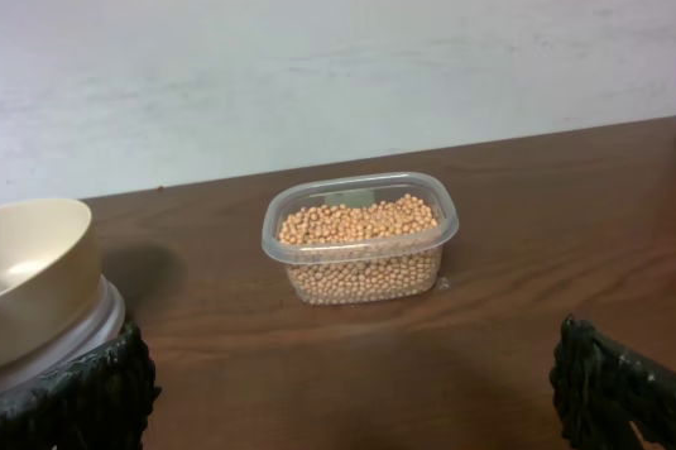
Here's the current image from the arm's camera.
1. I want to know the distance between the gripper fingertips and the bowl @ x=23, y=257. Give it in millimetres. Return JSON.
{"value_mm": 407}
